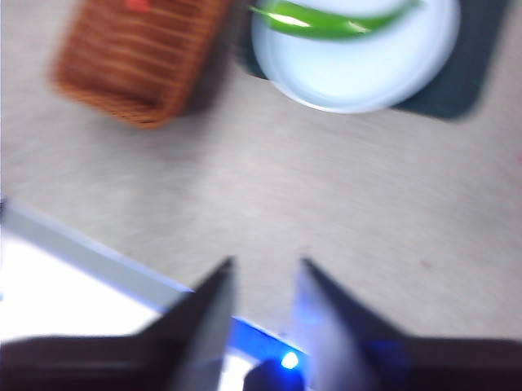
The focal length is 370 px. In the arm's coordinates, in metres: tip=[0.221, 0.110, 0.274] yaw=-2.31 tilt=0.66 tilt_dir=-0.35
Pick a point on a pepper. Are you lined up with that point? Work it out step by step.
Pepper: at (334, 20)
Going straight down, the gripper lands at: (338, 276)
Gap right in the image ≈ 0.011 m
Gap up in the image ≈ 0.260 m
Image right, in the arm's axes = (cos(yaw), sin(yaw)) = (cos(-2.31), sin(-2.31)) = (-0.674, -0.739)
Image up, in the arm's axes = (-sin(yaw), cos(yaw)) = (0.739, -0.674)
Move = gap right × image right + gap up × image up = 0.011 × (-0.674, -0.739) + 0.260 × (0.739, -0.674) = (0.185, -0.183) m
New position = tip + move = (0.221, 0.110) + (0.185, -0.183) = (0.406, -0.073) m
Length of the move = √(0.185² + (-0.183)²) = 0.260 m
Lined up (within 0.02 m)? 0.260 ≥ 0.02, so no
